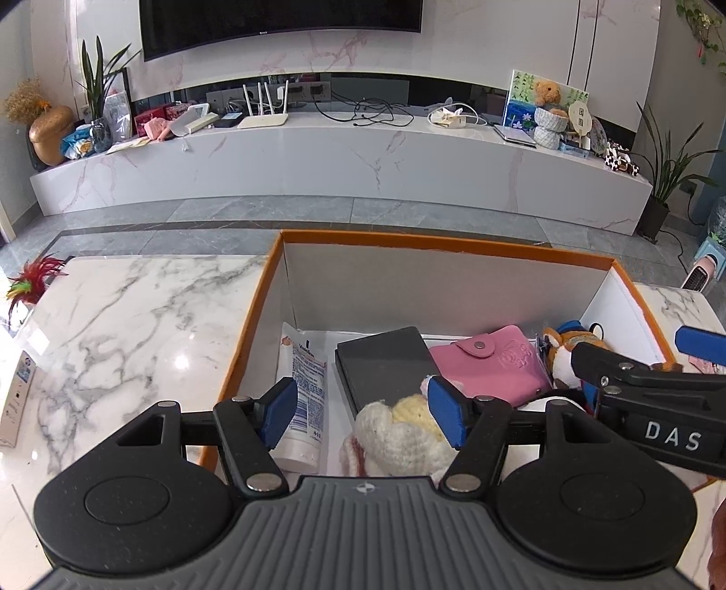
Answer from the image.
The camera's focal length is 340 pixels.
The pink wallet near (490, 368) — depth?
10.6 inches.
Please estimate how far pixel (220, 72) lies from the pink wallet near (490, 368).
62.4 inches.
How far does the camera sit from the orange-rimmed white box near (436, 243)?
9.6 inches.
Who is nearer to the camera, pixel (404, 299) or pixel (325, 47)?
Pixel (404, 299).
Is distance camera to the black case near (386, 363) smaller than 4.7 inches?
No.
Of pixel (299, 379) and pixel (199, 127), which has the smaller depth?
Pixel (299, 379).
